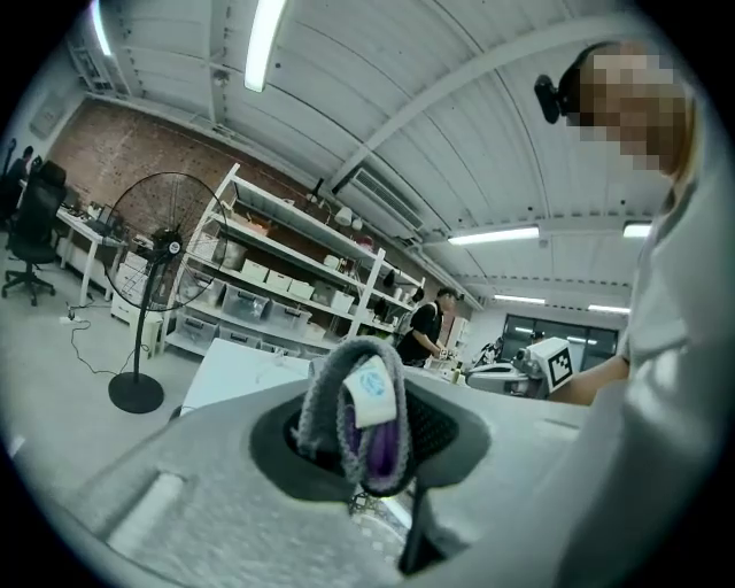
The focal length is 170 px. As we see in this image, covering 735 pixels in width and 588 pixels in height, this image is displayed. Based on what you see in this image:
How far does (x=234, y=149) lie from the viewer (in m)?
1.643

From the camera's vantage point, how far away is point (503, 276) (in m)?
3.318

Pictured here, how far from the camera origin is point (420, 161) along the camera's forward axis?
1.650 m

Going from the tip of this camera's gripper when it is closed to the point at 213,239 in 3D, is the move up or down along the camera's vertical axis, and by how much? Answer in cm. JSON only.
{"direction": "up", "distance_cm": 52.9}

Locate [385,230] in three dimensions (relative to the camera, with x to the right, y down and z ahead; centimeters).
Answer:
(32.2, -103.1, 288.0)

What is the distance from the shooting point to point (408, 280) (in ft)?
8.938

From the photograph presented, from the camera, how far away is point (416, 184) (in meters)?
2.020

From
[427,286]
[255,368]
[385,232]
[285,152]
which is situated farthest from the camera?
[427,286]

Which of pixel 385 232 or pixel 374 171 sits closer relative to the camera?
pixel 374 171

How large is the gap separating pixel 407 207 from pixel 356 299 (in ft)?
4.950

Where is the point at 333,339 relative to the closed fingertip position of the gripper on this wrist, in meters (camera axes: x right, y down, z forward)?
(-0.450, 0.608, 2.156)

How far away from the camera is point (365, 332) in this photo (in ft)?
8.025

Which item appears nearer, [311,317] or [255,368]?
[255,368]

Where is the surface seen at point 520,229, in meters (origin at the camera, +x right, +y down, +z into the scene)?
(1.712, -0.680, 1.496)

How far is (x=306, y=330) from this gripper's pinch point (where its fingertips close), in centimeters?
191.6

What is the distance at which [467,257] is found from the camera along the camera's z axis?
3.274 meters

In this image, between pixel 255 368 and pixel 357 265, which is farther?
pixel 357 265

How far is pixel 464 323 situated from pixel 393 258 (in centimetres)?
300.1

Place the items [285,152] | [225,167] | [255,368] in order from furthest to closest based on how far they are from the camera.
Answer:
1. [285,152]
2. [225,167]
3. [255,368]

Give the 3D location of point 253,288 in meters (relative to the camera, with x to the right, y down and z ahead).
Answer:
(-1.332, -0.016, 1.837)

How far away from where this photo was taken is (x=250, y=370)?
0.968 feet

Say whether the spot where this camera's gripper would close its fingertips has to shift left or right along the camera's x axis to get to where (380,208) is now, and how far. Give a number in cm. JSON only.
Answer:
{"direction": "right", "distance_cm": 19.4}

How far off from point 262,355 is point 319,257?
2240 millimetres

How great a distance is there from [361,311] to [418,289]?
1.169 metres

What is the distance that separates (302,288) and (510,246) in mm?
3201

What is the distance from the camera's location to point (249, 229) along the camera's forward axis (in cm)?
150.3

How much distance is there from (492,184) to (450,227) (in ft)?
3.610
